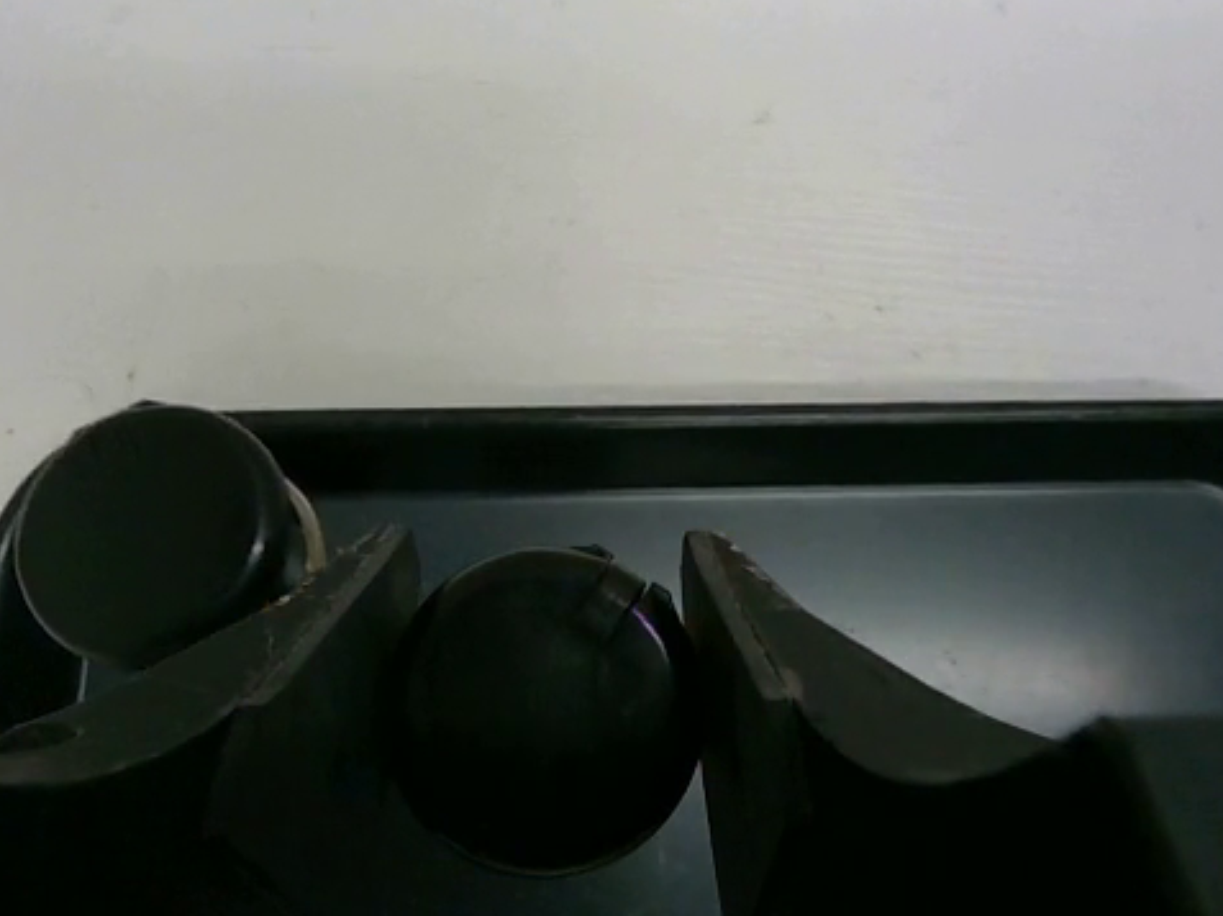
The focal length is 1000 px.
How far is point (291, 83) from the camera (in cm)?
30.1
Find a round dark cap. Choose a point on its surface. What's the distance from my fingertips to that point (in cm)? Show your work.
Where the fingertips would meet: pixel (545, 554), depth ≈ 14.9 cm
Round dark cap: pixel (155, 524), depth ≈ 15.1 cm
Ahead = object depth − fingertip depth = 15.1 − 14.9 = 0.2 cm
Right of the fingertips ≈ -6.0 cm
Down from the fingertips ≈ -0.4 cm
Straight-line distance = √(ahead² + right² + down²) = √(0.2² + (-6.0)² + (-0.4)²) = 6.0 cm
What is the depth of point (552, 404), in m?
0.27
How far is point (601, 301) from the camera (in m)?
0.28
